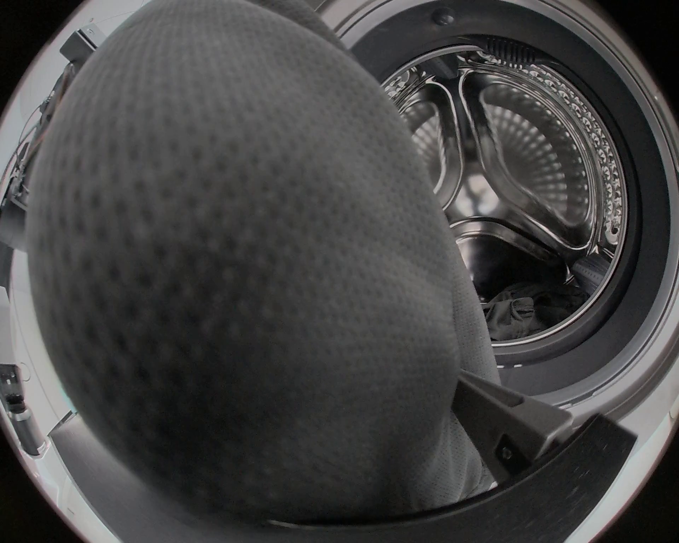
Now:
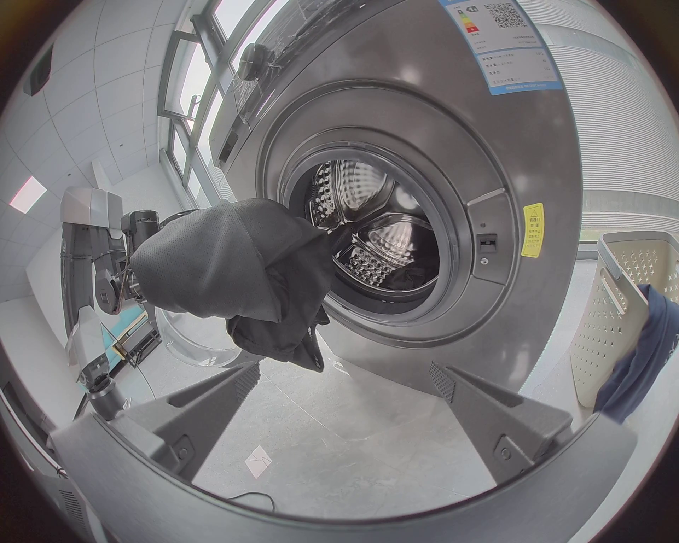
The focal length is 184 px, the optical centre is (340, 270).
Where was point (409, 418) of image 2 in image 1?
out of view
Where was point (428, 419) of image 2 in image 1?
out of view
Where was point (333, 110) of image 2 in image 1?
out of view
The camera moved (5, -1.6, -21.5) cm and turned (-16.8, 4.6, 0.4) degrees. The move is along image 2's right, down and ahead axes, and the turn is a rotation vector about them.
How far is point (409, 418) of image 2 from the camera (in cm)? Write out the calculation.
Match in image 1: out of view, so can't triangulate
Depth ≈ 39.5 cm
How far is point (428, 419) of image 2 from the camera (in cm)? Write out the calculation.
Match in image 1: out of view, so can't triangulate
Depth ≈ 36.8 cm
